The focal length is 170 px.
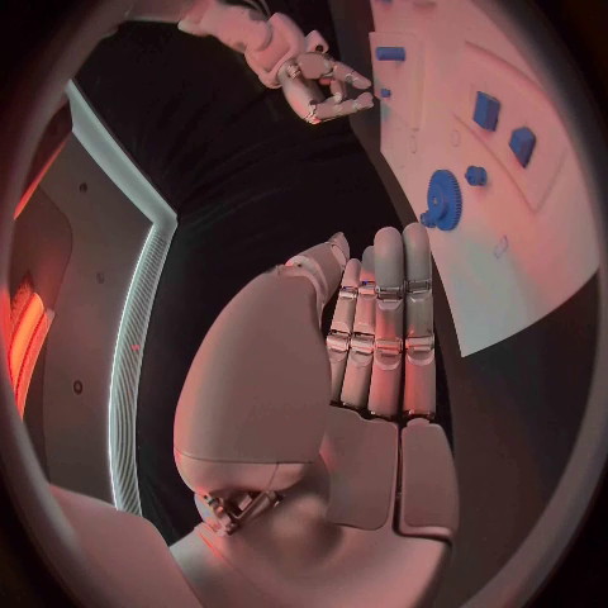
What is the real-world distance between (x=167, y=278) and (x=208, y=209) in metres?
0.552

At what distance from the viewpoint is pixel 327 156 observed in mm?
890

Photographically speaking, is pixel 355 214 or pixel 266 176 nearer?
pixel 355 214

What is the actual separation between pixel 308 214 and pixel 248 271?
376 millimetres

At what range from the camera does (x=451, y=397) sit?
0.660 feet

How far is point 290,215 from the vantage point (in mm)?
847

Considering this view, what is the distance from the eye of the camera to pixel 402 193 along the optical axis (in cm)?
27.5

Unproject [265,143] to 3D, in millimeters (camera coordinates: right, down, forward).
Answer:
(-294, -910, 1000)

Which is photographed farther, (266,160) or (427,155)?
(266,160)

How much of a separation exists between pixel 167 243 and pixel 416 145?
1842 millimetres

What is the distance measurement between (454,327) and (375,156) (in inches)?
14.33

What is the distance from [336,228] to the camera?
2.415ft

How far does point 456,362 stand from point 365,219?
2.093 ft

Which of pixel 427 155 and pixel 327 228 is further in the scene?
pixel 327 228

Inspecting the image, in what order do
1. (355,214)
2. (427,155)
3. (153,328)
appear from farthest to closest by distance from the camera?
(153,328) → (355,214) → (427,155)

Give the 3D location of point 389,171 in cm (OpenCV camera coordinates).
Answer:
(17.7, -22.7, 30.2)

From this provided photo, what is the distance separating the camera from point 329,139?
36.25 inches

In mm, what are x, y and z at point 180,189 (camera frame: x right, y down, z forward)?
(-1178, -855, 1211)

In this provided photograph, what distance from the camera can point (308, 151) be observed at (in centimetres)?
94.6

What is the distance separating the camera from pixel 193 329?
2.787 feet

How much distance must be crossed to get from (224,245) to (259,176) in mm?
457

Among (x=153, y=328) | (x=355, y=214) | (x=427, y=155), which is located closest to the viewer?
(x=427, y=155)

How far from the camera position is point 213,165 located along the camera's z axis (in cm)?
110.3
